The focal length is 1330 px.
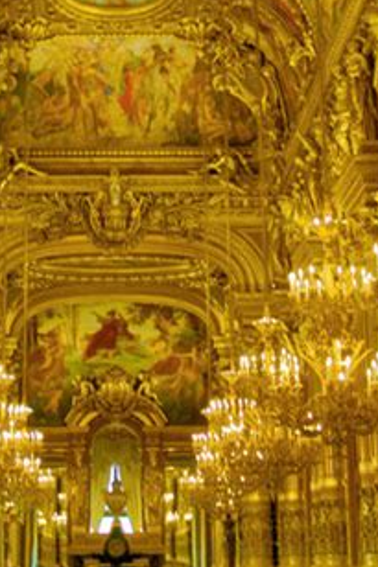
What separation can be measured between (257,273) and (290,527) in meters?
5.54

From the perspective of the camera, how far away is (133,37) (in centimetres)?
2505

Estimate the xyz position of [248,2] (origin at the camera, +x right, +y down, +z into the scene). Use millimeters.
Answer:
(1033, -4878, 22917)

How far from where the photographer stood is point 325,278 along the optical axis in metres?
11.7

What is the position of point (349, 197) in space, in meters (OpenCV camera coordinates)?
(2.30, -1.23, 19.19)

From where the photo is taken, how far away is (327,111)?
21.4m

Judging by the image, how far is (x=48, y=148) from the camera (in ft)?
89.8

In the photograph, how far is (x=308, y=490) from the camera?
25773 millimetres

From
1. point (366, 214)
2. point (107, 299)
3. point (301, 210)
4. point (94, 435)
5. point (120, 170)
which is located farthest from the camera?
point (94, 435)

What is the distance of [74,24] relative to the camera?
2395 cm

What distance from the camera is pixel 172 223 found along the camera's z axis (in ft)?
89.9

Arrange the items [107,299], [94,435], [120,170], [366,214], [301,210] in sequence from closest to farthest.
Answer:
1. [366,214]
2. [301,210]
3. [120,170]
4. [107,299]
5. [94,435]

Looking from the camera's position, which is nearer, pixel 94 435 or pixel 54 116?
pixel 54 116

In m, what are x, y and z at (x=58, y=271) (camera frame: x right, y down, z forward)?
(-2.93, -0.27, 29.91)

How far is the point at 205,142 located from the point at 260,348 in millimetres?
11523

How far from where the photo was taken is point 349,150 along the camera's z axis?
19.0m

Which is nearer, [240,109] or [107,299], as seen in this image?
[240,109]

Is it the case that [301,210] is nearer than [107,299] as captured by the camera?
Yes

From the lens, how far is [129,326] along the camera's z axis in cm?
3766

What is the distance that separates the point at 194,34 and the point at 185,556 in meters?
23.3

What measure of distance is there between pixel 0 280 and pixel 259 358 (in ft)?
40.7

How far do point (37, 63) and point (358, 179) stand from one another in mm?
9622

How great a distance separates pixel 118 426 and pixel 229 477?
17283 mm
